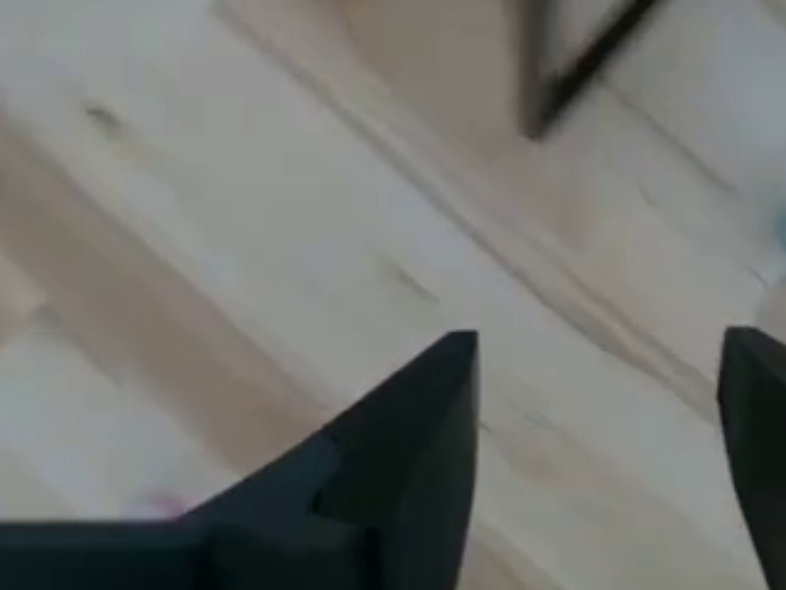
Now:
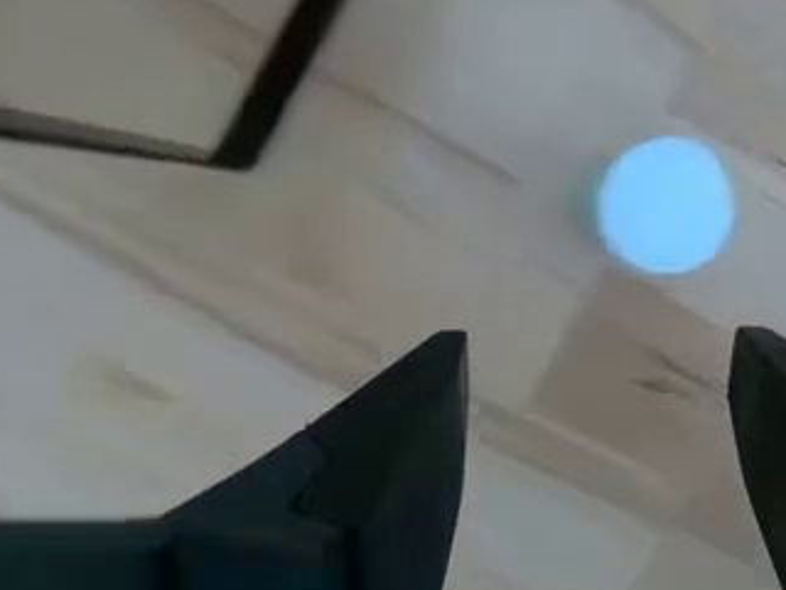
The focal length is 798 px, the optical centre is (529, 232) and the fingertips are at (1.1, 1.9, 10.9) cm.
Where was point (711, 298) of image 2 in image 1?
out of view
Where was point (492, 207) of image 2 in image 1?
[715, 211]
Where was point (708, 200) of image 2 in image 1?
out of view
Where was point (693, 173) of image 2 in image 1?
out of view
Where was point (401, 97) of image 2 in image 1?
[662, 115]
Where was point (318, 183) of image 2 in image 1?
[586, 165]
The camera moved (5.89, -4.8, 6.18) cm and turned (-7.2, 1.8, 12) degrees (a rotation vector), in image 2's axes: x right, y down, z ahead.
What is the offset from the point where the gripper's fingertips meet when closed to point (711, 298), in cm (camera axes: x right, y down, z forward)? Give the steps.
In image 1: out of view, so can't triangulate
Depth ≈ 21.7 cm
Right of the camera = (x - centre x) * depth / focal length = (711 - 529) * 21.7 / 798 = 4.9 cm
Down from the camera = (y - centre y) * depth / focal length = (298 - 232) * 21.7 / 798 = 1.8 cm
Offset = (right, down, depth) - fingertips = (4.9, 1.8, 21.7) - (1.1, 1.9, 10.9) = (3.8, -0.1, 10.8) cm
Would the fingertips close on that exact spot? no
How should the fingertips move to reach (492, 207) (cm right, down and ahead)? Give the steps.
In image 1: (715, 211)
Lens distortion: small
With the camera's turn undone = (715, 211) rotated by (7.2, -1.8, -12) degrees = (672, 75)
Disparity in x = 672 - 492 = 180 px
Pixels from centre = 672 - 529 = 143 px
Depth = (focal length * move right - pixels from centre * move ahead) / disparity = (798 * 5.89 - 143 * 6.18) / 180 = (4700.22 - 883.74) / 180 = 3816.48 / 180 = 21.2 cm
Right of the camera = (x - centre x) * depth / focal length = (492 - 529) * 21.2 / 798 = -1.0 cm
Down from the camera = (y - centre y) * depth / focal length = (207 - 232) * 21.2 / 798 = -0.7 cm
Offset = (right, down, depth) - fingertips = (-1.0, -0.7, 21.2) - (1.1, 1.9, 10.9) = (-2.1, -2.6, 10.3) cm
Would the fingertips close on that exact spot? no
